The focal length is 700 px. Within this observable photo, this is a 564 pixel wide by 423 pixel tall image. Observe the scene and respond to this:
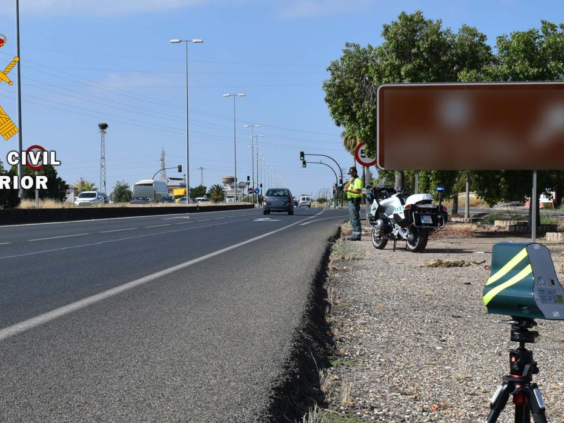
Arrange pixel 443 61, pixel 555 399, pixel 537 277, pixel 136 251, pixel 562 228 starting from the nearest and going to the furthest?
1. pixel 537 277
2. pixel 555 399
3. pixel 136 251
4. pixel 443 61
5. pixel 562 228

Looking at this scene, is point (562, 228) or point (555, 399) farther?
point (562, 228)

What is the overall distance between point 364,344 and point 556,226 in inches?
734

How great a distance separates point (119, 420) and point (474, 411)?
1993 mm

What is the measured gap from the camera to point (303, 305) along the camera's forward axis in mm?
7081

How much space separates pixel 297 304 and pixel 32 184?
89.8 feet

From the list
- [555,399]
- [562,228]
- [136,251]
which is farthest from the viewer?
[562,228]

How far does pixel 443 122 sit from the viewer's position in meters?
3.56

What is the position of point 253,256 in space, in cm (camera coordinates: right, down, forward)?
(-52, 81, 1281)

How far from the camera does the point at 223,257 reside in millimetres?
12431

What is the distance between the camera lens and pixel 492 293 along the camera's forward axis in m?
2.37

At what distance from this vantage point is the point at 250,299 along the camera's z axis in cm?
749

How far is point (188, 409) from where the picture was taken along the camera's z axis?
11.8ft

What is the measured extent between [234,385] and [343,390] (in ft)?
2.14

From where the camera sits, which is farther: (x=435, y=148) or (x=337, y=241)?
(x=337, y=241)

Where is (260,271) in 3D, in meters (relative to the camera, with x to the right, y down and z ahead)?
(-0.31, 0.87, 10.27)

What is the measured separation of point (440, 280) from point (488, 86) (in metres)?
6.25

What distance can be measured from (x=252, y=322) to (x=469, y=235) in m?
15.3

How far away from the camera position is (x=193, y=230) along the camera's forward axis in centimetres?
2165

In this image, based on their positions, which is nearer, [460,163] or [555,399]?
[460,163]

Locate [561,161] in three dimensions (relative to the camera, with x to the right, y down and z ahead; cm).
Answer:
(145, -26, 374)

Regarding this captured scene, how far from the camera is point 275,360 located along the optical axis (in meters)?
4.71

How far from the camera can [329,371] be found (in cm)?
484
